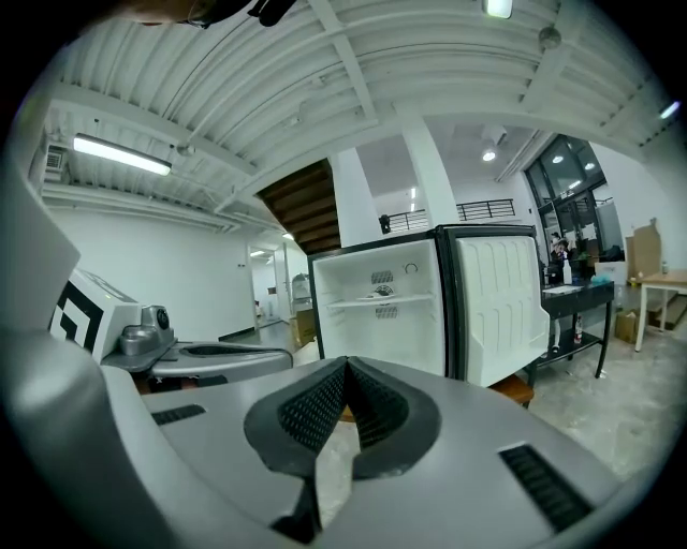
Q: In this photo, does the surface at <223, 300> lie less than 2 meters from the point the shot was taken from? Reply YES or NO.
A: NO
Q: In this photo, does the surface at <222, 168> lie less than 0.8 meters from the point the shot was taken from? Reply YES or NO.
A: NO
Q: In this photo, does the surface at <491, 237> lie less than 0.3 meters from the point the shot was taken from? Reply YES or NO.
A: NO
